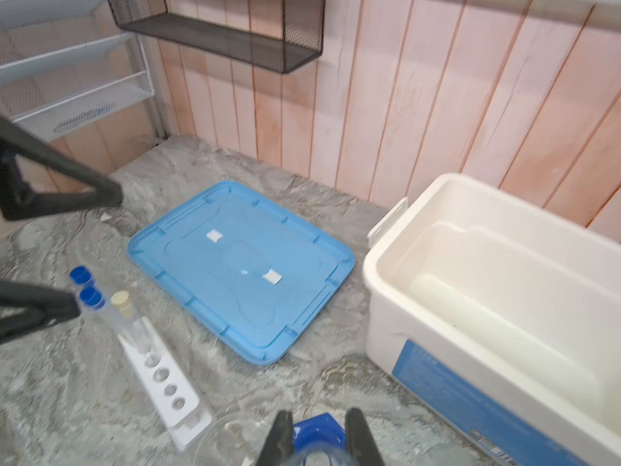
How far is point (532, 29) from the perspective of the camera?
404 mm

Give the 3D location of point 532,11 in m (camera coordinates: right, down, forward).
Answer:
(0.276, -0.256, 0.397)

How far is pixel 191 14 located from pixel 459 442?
0.791 meters

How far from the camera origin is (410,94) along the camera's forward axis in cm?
51.7

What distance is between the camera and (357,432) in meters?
0.077

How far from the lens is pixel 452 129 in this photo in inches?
20.17

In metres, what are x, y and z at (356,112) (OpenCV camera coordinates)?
(0.083, -0.203, 0.577)

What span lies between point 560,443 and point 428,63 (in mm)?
464

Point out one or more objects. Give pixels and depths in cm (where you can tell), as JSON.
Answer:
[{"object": "tabletop", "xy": [327, 375], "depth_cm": 41.1}, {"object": "rack", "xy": [188, 412], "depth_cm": 33.3}, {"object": "white bin", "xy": [381, 312]}]

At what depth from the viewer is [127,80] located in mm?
604

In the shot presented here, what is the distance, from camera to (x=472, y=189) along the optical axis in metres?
0.421

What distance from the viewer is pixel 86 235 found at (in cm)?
57.0

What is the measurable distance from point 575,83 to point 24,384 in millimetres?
788

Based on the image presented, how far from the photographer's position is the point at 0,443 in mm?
349

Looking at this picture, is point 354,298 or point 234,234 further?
point 234,234

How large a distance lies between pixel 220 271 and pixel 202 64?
43.2 cm

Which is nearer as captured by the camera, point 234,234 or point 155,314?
point 155,314

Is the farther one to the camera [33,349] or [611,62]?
[33,349]
